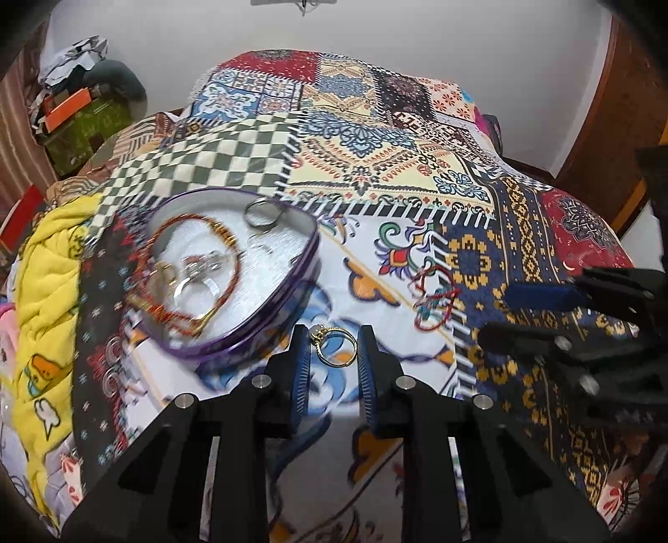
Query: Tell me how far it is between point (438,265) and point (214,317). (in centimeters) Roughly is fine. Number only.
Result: 14
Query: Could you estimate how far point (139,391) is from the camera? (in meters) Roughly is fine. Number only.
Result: 0.10
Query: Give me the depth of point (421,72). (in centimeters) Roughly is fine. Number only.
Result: 103
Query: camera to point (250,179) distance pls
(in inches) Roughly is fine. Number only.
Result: 7
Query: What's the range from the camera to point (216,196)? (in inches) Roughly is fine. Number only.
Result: 5
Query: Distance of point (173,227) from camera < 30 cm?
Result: yep
